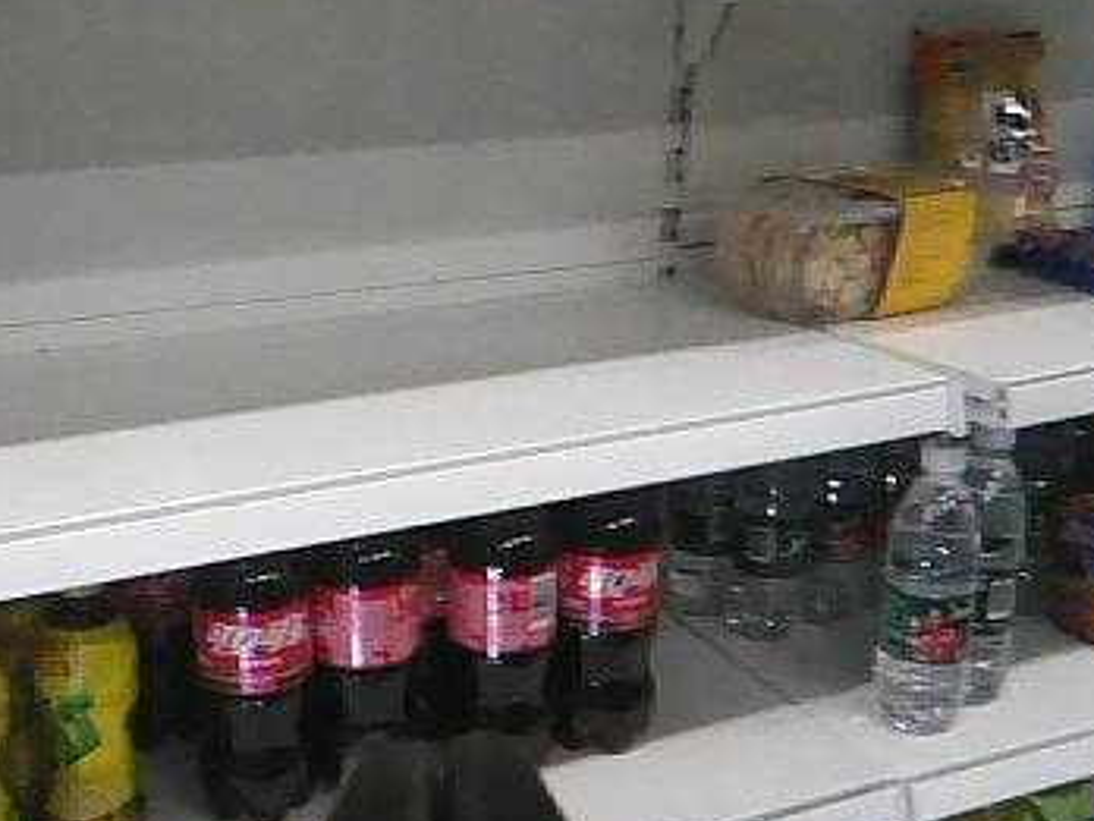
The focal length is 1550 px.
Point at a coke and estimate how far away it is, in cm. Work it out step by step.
Pixel: (608, 574)
Edge pixels: (562, 614), (656, 621)
Size in pixels = sqrt((656 - 562)^2 + (621 - 614)^2) = 94 px
True size: about 6.8 cm
Distance = focal length * true size / size in pixels = 1550 * 6.8 / 94 = 112.1 cm
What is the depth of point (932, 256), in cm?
113.4
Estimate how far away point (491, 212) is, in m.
1.20
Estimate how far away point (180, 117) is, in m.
1.08
